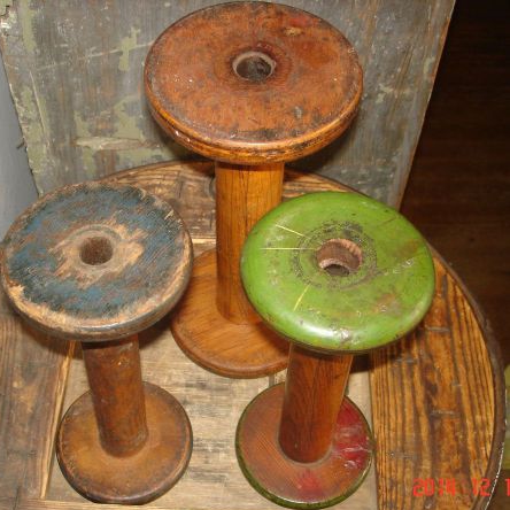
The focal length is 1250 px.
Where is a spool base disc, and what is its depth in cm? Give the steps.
Position in the image: (131, 468)
Edge pixels: (60, 464), (192, 440)
Span in pixels = √((192 − 60)² + (464 − 440)²) = 134 px
True span ≈ 9.0 cm
Depth = focal length × true span ÷ span in pixels = 1250 × 9.0 ÷ 134 = 84.0 cm
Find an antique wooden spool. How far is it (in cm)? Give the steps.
Position in the image: (105, 308)
Edge pixels: (84, 184), (134, 503)
Span in pixels = √((134 − 84)² + (503 − 184)²) = 323 px
True span ≈ 19.1 cm
Depth = focal length × true span ÷ span in pixels = 1250 × 19.1 ÷ 323 = 73.9 cm
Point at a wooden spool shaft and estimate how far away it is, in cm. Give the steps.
Position in the image: (237, 224)
Edge pixels: (228, 319), (249, 165)
Span in pixels = √((249 − 228)² + (319 − 165)²) = 155 px
True span ≈ 10.5 cm
Depth = focal length × true span ÷ span in pixels = 1250 × 10.5 ÷ 155 = 84.7 cm
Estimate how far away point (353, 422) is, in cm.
85.8
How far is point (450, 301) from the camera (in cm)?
90.3
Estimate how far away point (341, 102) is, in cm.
75.8
